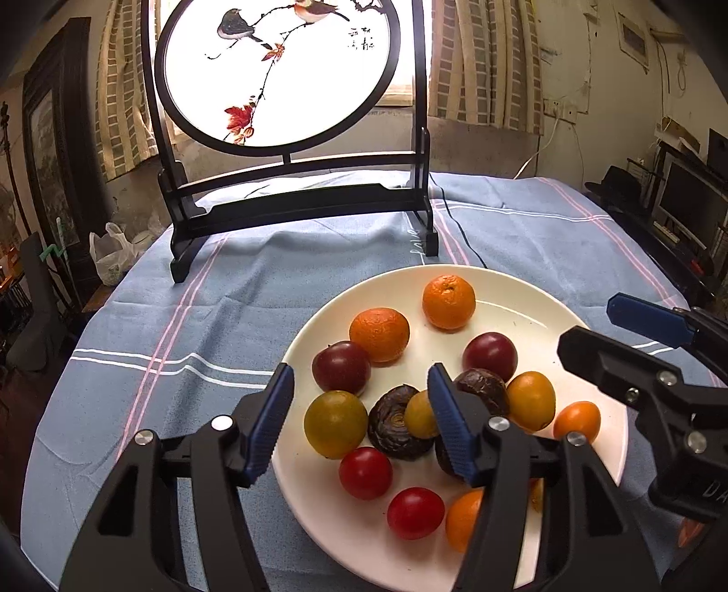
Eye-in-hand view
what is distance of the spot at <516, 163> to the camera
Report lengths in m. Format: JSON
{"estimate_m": 0.90}
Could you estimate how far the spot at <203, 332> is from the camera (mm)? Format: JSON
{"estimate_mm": 233}
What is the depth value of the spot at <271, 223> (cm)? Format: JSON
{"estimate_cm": 36}
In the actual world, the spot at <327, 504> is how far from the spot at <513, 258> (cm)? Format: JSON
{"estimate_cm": 33}
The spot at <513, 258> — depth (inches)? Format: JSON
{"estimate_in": 12}
